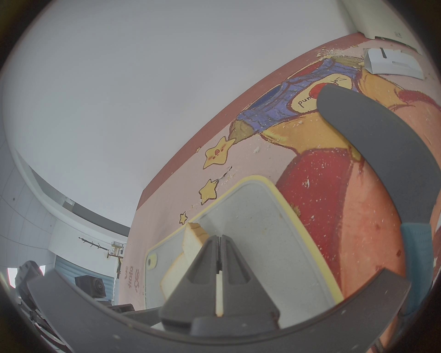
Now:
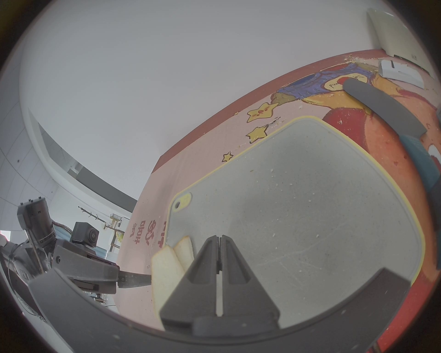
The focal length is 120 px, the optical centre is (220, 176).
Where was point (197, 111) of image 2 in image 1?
[164, 146]
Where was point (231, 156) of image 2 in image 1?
[185, 218]
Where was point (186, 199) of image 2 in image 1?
[154, 259]
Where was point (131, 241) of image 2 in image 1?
[126, 283]
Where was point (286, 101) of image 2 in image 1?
[242, 136]
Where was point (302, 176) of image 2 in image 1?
hidden
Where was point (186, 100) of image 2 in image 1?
[150, 137]
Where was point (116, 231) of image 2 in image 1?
[119, 258]
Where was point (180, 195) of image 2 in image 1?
[150, 252]
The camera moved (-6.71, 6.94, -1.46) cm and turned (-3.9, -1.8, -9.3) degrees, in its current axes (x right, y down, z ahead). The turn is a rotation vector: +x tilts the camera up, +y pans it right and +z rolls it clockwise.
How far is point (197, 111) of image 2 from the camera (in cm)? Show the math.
Same point in image 1: (164, 146)
Lens distortion: too large to triangulate
Estimated depth ≈ 35.8 cm
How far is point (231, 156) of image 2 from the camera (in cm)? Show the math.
Same point in image 1: (185, 218)
Lens distortion: small
Corrected for the turn = (185, 218) rotated by (3.9, 1.8, 9.3) degrees = (184, 203)
Parallax in x = 184 - 231 = -47 px
Pixels from centre = 184 - 220 = -36 px
Depth = (focal length · move right - pixels from centre · move ahead) / parallax = (120 · (-6.71) - (-36) · (-1.46)) / (-47) = (-805.2 - 52.56) / (-47) = -857.76 / (-47) = 18.3 cm
